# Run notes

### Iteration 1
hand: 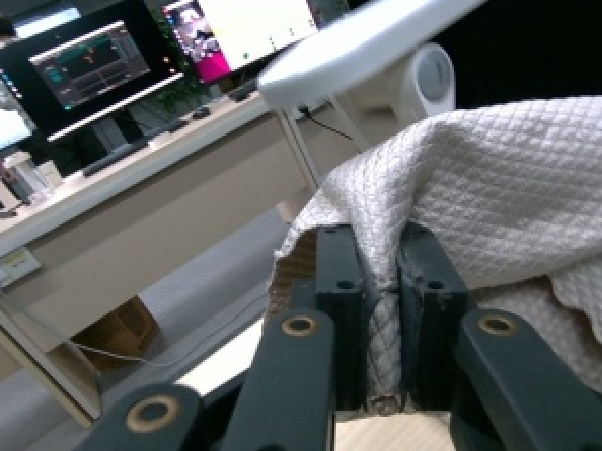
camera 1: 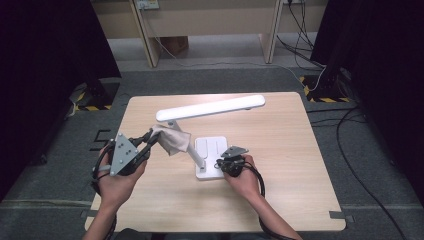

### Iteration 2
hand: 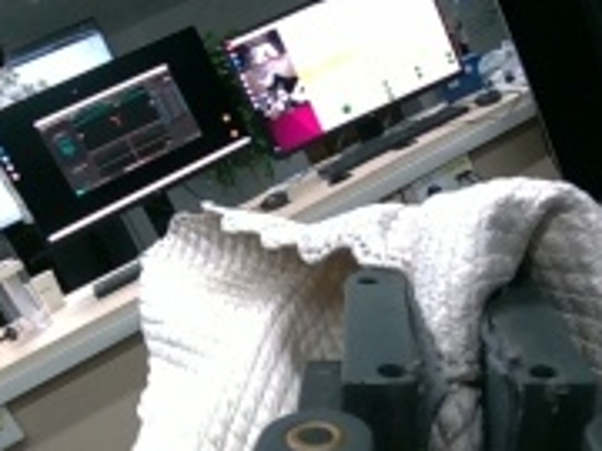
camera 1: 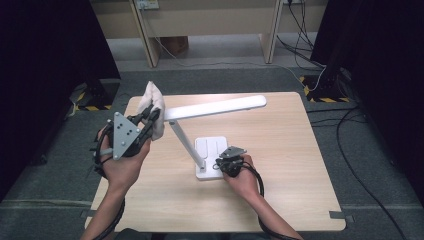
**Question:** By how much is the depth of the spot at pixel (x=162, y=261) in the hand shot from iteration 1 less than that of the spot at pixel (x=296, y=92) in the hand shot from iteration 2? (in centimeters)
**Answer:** 41.0

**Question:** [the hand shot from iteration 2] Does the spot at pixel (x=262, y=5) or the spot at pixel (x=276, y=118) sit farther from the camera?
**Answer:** spot at pixel (x=262, y=5)

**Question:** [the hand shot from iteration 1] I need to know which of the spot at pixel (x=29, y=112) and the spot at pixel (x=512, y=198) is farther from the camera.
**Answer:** spot at pixel (x=29, y=112)

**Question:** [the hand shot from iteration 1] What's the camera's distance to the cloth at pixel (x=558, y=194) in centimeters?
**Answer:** 10.2

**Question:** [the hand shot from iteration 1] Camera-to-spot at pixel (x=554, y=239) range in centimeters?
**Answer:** 10.4

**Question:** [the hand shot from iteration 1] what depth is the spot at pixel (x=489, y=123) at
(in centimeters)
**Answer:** 9.7

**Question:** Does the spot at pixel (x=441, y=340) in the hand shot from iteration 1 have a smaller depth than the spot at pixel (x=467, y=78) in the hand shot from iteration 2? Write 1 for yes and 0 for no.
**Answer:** 1

